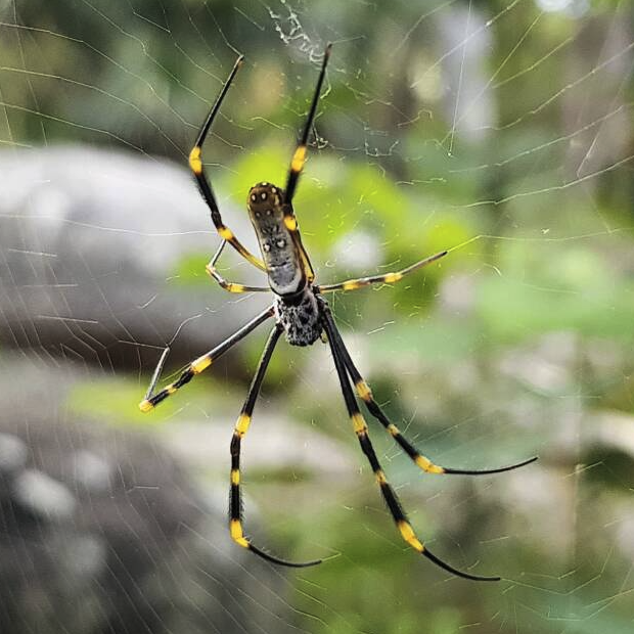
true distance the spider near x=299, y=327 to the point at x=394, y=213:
3 centimeters
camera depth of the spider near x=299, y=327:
18 centimeters
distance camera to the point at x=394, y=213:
19 centimeters
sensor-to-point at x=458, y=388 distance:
21 centimeters
